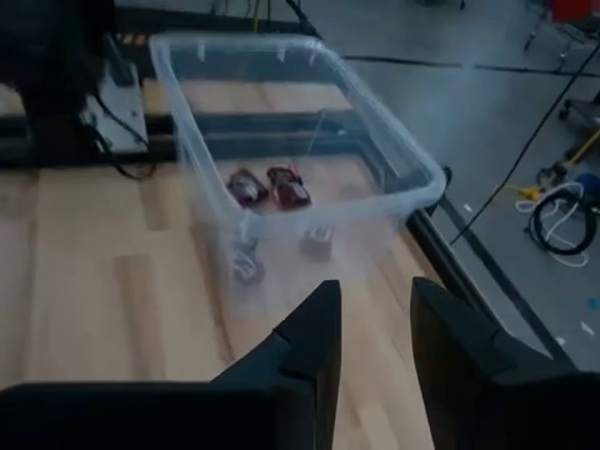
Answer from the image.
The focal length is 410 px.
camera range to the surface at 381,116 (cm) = 37
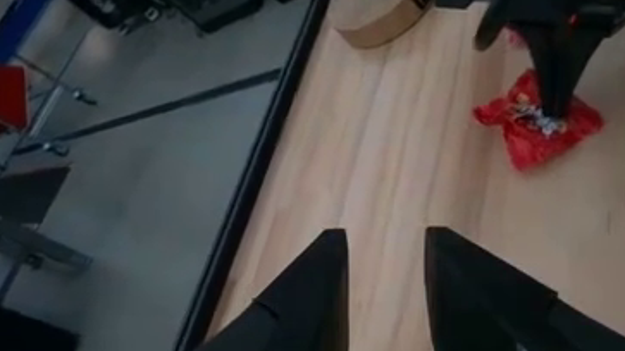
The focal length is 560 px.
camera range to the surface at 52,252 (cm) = 270
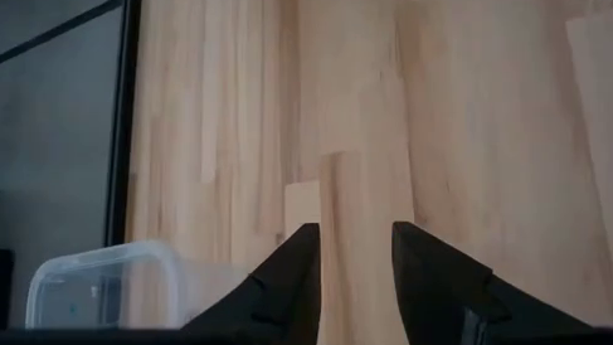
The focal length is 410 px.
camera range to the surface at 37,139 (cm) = 226
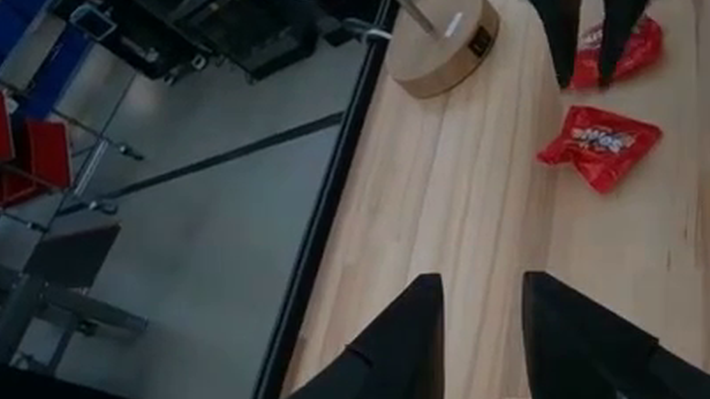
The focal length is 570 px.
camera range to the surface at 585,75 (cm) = 49
